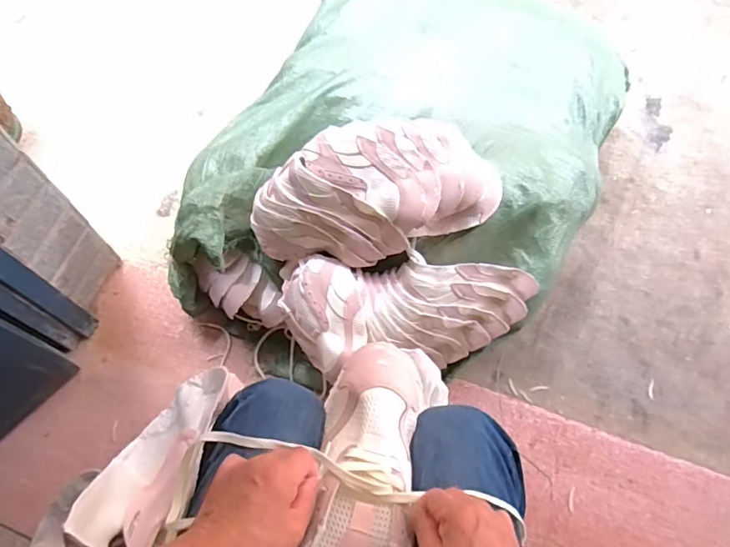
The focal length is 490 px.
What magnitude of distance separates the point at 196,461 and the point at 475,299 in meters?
0.460

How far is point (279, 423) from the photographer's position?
0.449 m

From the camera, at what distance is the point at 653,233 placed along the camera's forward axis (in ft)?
3.728

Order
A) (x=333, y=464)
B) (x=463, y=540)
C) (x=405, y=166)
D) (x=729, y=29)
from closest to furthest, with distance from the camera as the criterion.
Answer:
(x=463, y=540) → (x=333, y=464) → (x=405, y=166) → (x=729, y=29)

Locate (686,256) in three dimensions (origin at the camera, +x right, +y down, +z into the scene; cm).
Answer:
(71.7, -3.8, 110.2)

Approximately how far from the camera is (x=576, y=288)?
3.400 ft

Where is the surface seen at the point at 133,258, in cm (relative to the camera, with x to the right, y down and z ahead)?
(-49.7, -3.3, 106.3)

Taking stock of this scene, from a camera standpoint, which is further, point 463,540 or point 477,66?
point 477,66

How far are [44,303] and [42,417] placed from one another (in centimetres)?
22.3

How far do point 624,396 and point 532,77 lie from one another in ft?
2.075

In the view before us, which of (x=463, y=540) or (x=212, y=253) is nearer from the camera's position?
(x=463, y=540)

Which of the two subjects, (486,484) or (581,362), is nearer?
(486,484)

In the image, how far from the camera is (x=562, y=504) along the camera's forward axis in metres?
0.833

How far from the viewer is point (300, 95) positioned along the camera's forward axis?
0.924 meters

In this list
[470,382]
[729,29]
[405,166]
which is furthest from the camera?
[729,29]

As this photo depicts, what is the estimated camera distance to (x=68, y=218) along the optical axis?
0.866 m

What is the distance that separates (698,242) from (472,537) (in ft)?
3.543

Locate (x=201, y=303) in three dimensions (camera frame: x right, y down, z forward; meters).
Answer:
(-0.303, 0.055, 0.916)

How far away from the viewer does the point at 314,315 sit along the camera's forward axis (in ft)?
2.439

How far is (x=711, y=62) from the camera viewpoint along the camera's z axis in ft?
4.870

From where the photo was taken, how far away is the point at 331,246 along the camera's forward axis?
0.778 metres

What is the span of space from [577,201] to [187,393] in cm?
68.5

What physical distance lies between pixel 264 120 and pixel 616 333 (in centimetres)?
80.7
